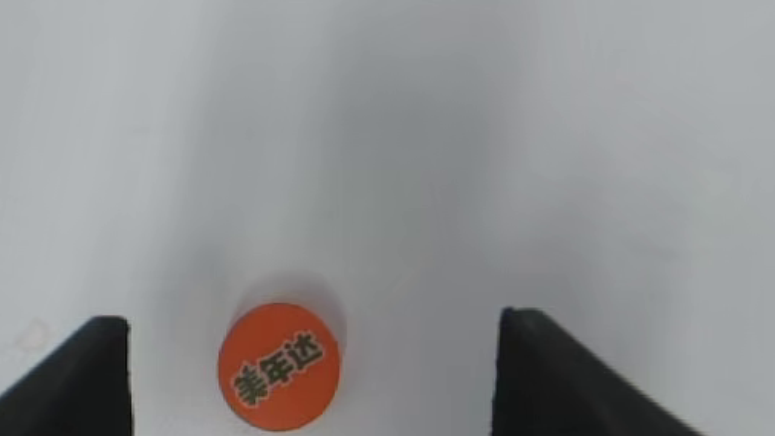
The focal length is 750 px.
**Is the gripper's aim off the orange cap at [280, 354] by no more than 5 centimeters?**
yes

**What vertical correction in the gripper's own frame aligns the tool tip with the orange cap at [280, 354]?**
down 0.027 meters

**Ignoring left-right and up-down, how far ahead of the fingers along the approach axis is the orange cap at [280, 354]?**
0.044 meters

